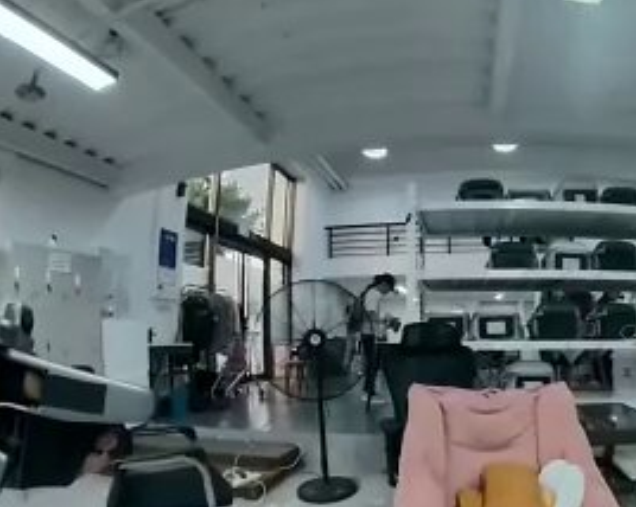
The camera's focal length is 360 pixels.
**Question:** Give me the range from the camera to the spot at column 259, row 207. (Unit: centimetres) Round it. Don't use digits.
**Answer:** seven hundred ninety-eight centimetres

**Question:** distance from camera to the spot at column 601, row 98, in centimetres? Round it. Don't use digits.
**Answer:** two hundred twenty-five centimetres

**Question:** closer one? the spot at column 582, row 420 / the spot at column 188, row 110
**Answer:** the spot at column 582, row 420

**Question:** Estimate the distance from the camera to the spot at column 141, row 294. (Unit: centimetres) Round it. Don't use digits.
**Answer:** four hundred fifty-two centimetres

